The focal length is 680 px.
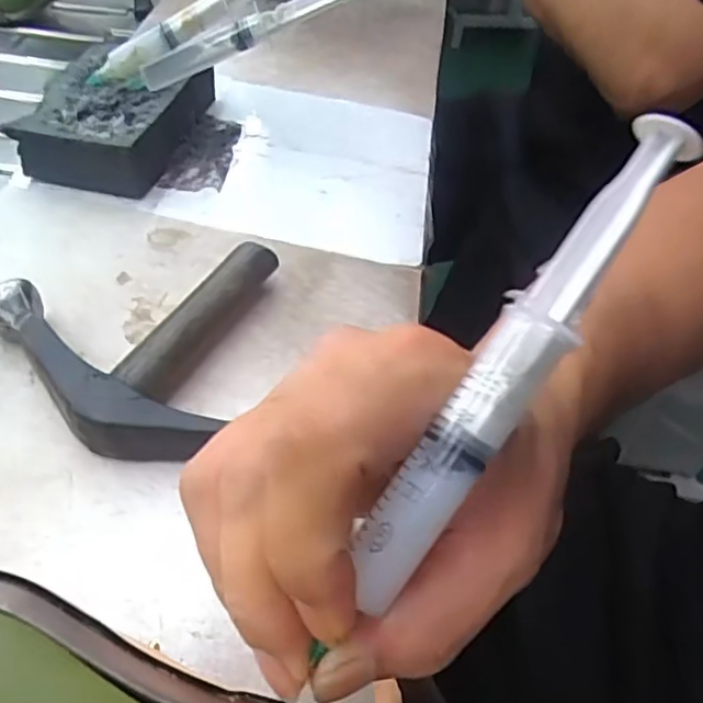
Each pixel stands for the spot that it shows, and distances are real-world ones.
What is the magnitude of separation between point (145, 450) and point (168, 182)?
0.668 feet

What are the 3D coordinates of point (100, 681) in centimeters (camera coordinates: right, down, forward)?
(-5.8, 7.6, 14.9)

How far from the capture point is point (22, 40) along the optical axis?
66.2 cm

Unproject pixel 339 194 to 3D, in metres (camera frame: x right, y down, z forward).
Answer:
(-0.008, -0.095, 0.416)

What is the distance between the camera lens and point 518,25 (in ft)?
7.86

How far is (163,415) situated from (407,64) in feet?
1.34

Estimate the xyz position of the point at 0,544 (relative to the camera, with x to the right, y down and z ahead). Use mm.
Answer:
(-129, 71, 237)

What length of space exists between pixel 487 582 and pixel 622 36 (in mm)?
477

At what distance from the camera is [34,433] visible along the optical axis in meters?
0.28

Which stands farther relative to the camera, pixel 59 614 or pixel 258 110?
pixel 258 110

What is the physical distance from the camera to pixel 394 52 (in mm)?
561

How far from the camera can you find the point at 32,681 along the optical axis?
14.2cm

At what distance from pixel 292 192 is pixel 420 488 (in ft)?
0.95

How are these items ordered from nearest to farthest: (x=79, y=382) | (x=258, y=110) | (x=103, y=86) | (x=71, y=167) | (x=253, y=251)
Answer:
(x=79, y=382) → (x=253, y=251) → (x=71, y=167) → (x=103, y=86) → (x=258, y=110)

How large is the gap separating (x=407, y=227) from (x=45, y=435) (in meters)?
0.23

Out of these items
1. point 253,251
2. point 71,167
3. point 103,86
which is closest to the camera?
point 253,251

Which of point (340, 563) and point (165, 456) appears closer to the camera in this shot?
point (340, 563)

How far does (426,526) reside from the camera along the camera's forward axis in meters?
0.16

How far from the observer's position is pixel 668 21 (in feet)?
1.65

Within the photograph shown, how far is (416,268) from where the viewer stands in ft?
1.25

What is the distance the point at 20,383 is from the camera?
0.30m

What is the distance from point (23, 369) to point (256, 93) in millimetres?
287
